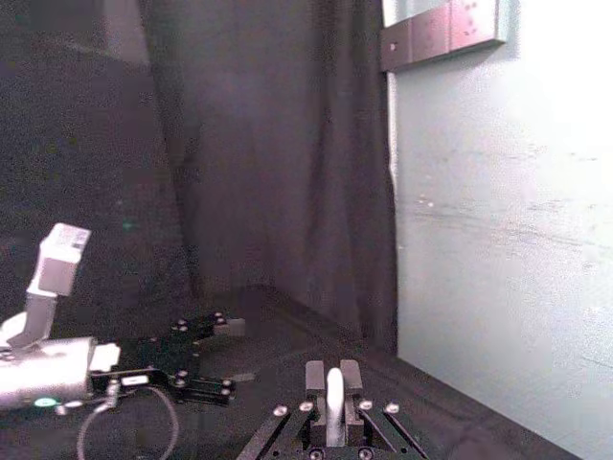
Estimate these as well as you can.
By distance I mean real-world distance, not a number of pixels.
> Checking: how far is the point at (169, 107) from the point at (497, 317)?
77.4 cm
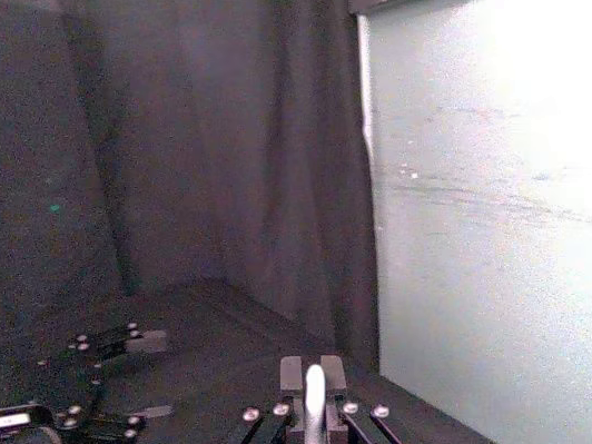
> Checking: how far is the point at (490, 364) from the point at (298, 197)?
44.4 cm
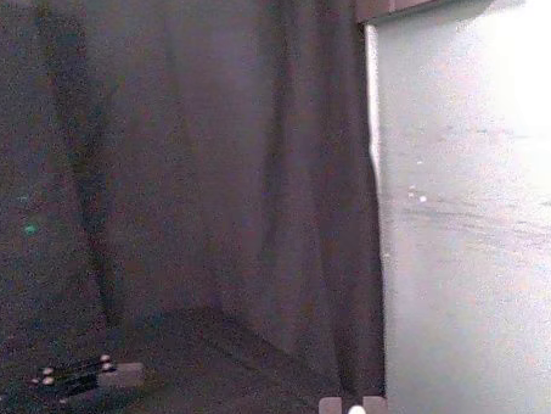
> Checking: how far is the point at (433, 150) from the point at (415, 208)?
10.8 cm
